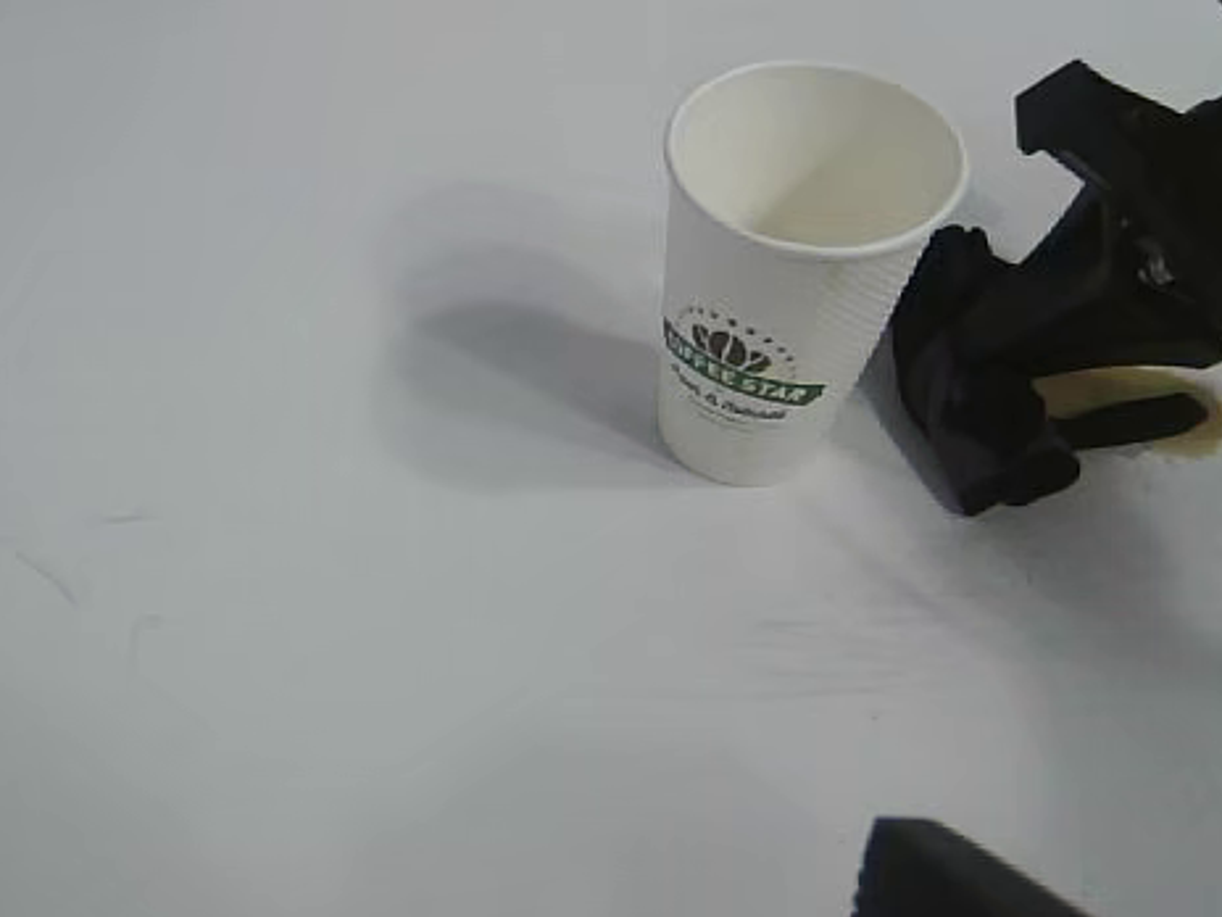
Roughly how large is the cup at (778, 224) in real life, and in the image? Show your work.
Real span ~ 13.0 cm
Edges: (661, 433), (863, 75)
Apparent span = sqrt((863 - 661)**2 + (433 - 75)**2) = 411 px
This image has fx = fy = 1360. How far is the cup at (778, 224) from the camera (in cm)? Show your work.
Distance = focal length * real span / apparent span = 1360 * 13.0 / 411 = 43.0 cm
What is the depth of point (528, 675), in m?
0.439
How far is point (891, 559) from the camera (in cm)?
46.2
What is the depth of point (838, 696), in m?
0.432
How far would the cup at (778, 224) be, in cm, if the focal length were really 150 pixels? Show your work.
Distance = focal length * real span / apparent span = 150 * 13.0 / 411 = 4.7 cm
